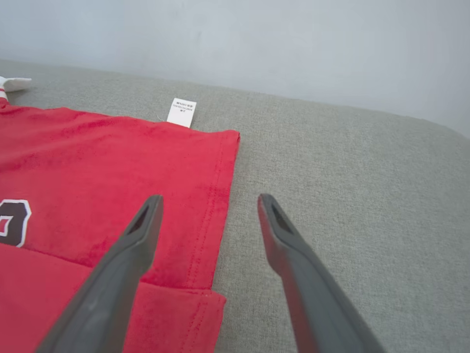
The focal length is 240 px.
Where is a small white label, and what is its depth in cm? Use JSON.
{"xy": [181, 108], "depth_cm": 26.0}
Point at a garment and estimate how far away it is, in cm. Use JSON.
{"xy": [34, 179], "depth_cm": 19.4}
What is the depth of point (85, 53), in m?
0.488
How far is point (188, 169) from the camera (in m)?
0.221
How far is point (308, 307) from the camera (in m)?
0.061
